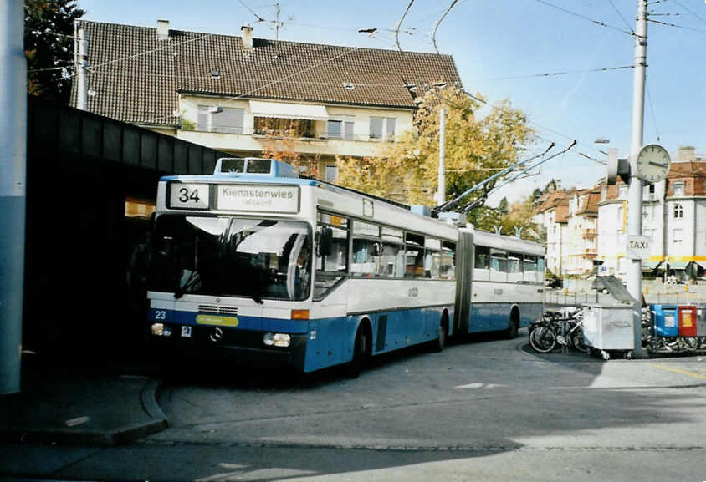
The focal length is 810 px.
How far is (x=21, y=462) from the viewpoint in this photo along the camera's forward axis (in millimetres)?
6664

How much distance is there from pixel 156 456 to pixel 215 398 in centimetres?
323

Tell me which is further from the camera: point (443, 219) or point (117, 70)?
point (117, 70)

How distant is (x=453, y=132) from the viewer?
37469 mm

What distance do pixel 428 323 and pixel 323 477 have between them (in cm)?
1057

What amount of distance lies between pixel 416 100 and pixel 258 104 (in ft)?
35.3

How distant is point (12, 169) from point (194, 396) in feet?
11.6

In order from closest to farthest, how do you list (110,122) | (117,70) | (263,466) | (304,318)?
(263,466)
(304,318)
(110,122)
(117,70)

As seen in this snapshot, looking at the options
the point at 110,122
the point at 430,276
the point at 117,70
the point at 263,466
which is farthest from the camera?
the point at 117,70

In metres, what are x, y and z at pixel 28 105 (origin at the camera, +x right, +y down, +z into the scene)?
(-4.47, -1.87, 11.16)

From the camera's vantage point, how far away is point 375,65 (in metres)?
55.3

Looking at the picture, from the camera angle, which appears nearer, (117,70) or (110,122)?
(110,122)

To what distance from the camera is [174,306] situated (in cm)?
1097

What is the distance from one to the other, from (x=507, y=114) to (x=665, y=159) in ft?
69.8

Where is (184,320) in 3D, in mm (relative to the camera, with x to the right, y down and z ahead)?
(-2265, 1068, 10875)

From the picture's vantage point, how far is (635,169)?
16.9 m

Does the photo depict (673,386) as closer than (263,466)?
No

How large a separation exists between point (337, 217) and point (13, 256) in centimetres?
437

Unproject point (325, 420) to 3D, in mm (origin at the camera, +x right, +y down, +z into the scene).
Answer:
(-304, 2012, 9055)

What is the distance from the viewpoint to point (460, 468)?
270 inches

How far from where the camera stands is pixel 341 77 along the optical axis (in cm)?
5303

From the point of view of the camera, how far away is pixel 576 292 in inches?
2504

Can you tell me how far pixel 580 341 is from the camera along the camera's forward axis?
708 inches
